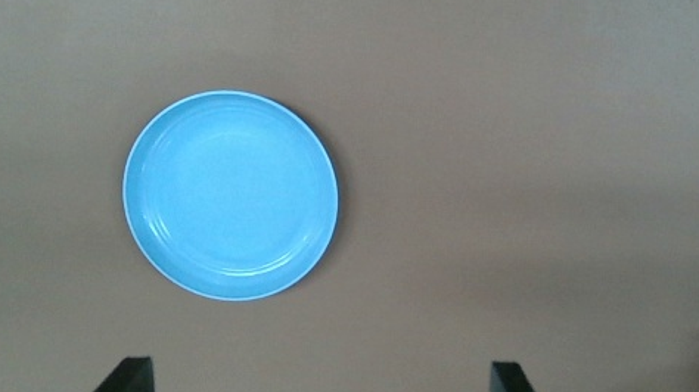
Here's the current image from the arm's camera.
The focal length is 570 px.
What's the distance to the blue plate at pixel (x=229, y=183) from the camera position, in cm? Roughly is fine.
It's roughly 54 cm from the lens.

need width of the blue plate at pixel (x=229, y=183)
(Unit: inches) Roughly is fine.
Maybe 8 in.

